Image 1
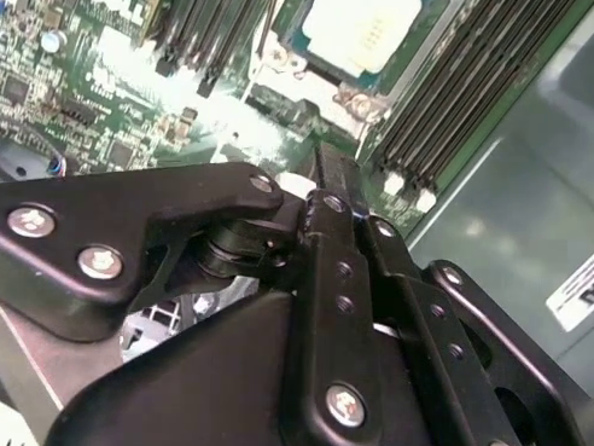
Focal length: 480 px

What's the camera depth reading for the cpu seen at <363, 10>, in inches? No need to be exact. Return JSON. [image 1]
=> {"result_in": 8}
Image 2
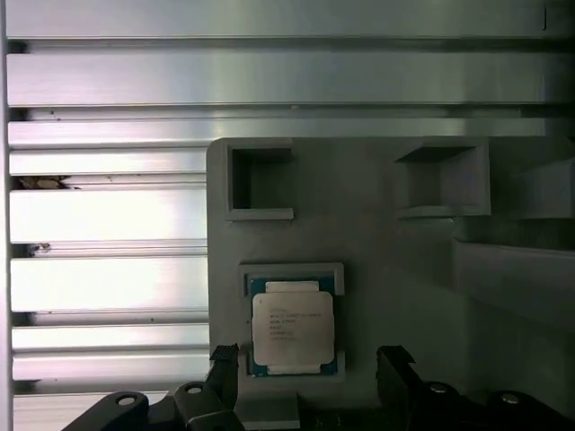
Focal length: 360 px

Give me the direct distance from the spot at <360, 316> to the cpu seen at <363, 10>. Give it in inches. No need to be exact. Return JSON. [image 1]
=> {"result_in": 7}
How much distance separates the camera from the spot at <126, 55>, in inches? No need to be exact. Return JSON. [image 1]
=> {"result_in": 9}
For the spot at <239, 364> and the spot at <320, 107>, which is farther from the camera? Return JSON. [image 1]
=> {"result": "spot at <320, 107>"}
